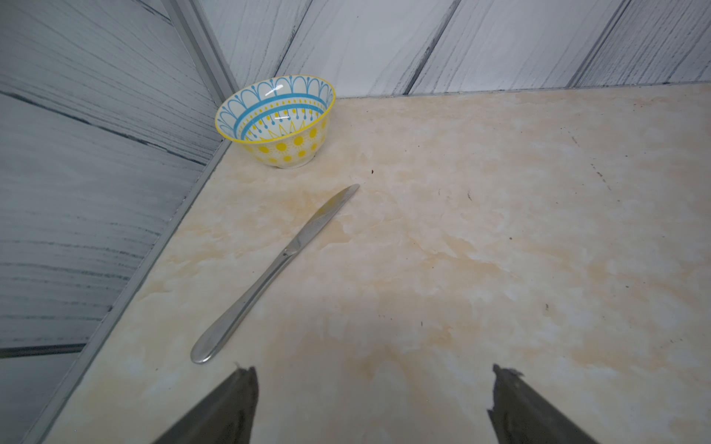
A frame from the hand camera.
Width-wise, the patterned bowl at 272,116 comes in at 116 mm.
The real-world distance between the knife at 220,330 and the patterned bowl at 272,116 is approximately 231 mm.
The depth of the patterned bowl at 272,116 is 296 mm.
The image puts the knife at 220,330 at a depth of 174 mm.
